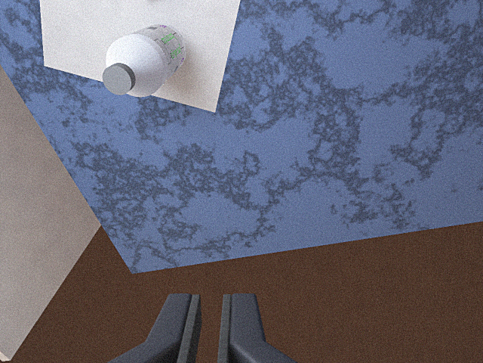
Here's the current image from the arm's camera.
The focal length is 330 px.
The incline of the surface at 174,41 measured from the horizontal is 90 deg.
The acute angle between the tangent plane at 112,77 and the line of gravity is 90 deg.
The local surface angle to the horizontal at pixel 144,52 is 59 deg.
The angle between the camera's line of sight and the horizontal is 58 deg.
